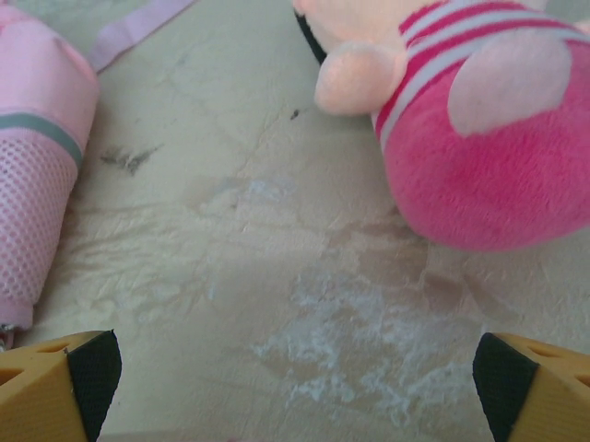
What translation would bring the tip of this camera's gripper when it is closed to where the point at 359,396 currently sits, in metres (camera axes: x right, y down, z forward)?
(0.023, 0.028, 0.031)

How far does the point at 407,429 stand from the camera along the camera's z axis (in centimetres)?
11.8

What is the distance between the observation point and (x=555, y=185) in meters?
0.103

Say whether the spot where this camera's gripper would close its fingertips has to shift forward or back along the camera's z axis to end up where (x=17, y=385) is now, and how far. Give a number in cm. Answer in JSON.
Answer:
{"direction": "back", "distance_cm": 2.9}

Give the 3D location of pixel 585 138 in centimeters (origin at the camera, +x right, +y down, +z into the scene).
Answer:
(7.9, -2.2, 9.7)

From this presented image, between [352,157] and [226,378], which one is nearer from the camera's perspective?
[226,378]

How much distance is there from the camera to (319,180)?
179 mm

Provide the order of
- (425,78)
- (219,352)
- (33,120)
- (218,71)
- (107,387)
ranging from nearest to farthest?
(107,387) < (425,78) < (219,352) < (33,120) < (218,71)

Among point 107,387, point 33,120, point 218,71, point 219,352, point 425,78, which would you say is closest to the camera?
point 107,387

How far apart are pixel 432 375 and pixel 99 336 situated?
0.350ft

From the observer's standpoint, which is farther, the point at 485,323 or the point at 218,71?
the point at 218,71

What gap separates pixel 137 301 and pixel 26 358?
0.261 ft

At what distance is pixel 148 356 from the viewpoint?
140mm

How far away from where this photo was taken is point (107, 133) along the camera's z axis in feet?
0.709

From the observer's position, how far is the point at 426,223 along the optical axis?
127 millimetres

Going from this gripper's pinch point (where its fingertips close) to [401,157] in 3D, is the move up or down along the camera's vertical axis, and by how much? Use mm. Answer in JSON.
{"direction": "up", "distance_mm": 55}

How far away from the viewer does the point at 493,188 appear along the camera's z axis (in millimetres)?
109

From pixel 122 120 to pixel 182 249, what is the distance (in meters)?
0.107

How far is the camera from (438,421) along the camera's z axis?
118mm

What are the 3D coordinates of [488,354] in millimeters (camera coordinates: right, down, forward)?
(47, 33, 88)

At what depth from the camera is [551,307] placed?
135 mm

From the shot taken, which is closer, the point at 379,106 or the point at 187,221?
the point at 379,106

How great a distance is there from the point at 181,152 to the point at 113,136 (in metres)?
0.048

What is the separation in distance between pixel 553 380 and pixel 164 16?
1.082 feet

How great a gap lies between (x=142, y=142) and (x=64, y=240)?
0.069 m

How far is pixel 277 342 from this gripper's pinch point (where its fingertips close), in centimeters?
4.7

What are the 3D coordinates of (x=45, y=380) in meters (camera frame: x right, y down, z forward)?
(-0.048, 0.031, 0.069)
